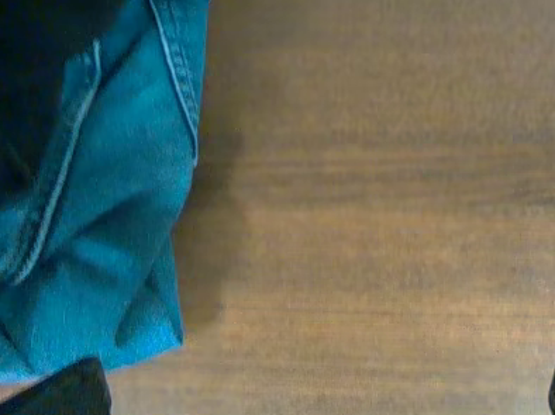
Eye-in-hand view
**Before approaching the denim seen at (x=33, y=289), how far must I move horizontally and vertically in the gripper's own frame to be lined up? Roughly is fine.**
125 mm left, then 38 mm down.

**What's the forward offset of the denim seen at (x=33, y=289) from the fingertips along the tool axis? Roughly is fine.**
~87 mm.

